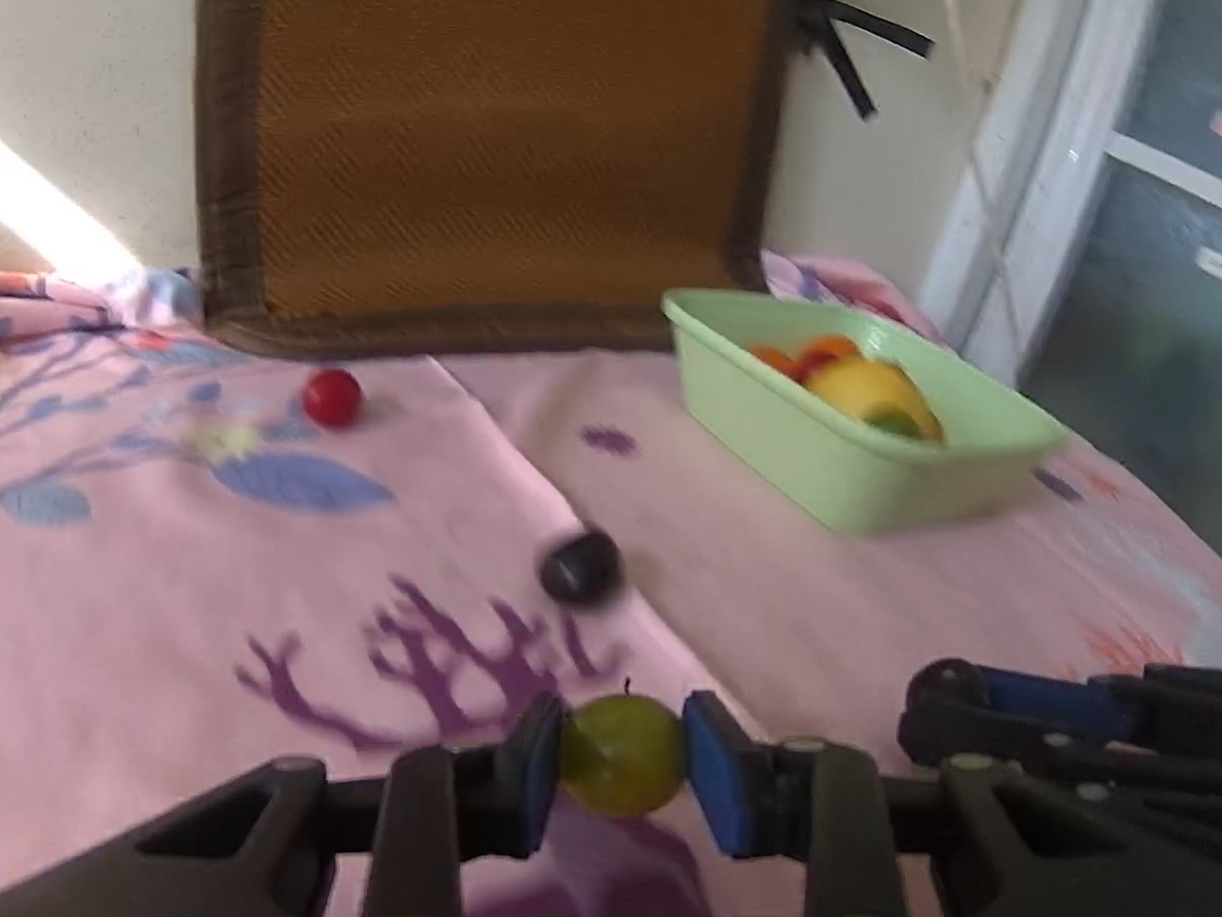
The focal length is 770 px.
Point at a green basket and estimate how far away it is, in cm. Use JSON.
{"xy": [864, 482], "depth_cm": 29.3}
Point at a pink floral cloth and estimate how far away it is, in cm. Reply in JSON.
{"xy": [87, 570], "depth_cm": 19.3}
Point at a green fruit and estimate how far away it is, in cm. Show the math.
Pixel: (618, 742)
Edges: (622, 694), (622, 815)
Size in pixels = 815 - 694 = 121 px
True size ≈ 2.4 cm
Distance = focal length * true size / size in pixels = 770 * 2.4 / 121 = 15.3 cm
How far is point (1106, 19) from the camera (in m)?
0.48
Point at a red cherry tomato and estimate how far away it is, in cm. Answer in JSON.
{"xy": [333, 398], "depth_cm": 28.9}
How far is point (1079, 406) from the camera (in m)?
0.62
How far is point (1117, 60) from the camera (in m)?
0.48
